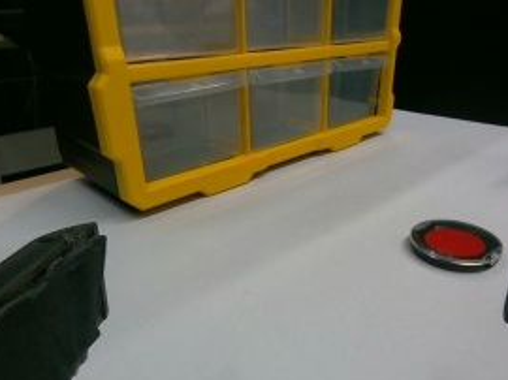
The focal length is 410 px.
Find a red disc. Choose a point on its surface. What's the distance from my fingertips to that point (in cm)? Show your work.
Where the fingertips would meet: pixel (302, 252), depth ≈ 11.4 cm
Red disc: pixel (456, 243), depth ≈ 28.5 cm
Ahead = object depth − fingertip depth = 28.5 − 11.4 = 17.1 cm
Right of the fingertips ≈ 12.3 cm
Down from the fingertips ≈ 0.5 cm
Total distance = √(ahead² + right² + down²) = √(17.1² + 12.3² + 0.5²) = 21.1 cm
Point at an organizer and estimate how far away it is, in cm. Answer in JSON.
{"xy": [236, 85], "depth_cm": 36.9}
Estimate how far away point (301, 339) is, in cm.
21.5
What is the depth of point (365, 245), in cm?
30.0
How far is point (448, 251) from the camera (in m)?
0.277
